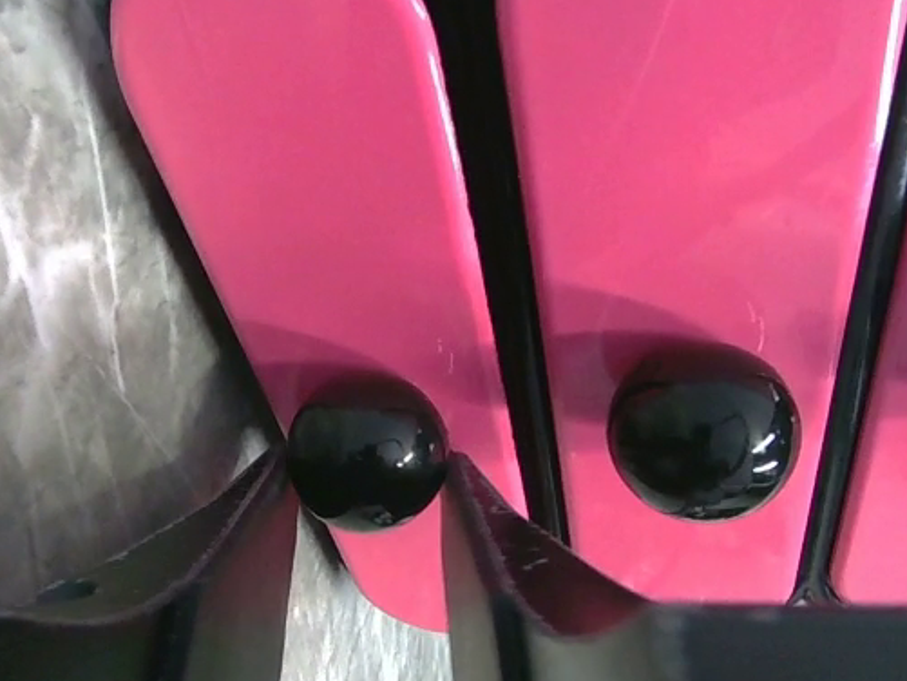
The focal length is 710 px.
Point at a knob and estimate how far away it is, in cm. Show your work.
Location: (368, 437)
Endpoints: (286, 453), (446, 453)
Apparent size = 446 - 286 = 160 px
Actual size ≈ 2.9 cm
Distance from the camera = focal length × actual size / apparent size = 710 × 2.9 / 160 = 12.9 cm
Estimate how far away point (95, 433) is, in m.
0.11
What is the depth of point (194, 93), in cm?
10.4
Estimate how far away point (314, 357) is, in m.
0.13
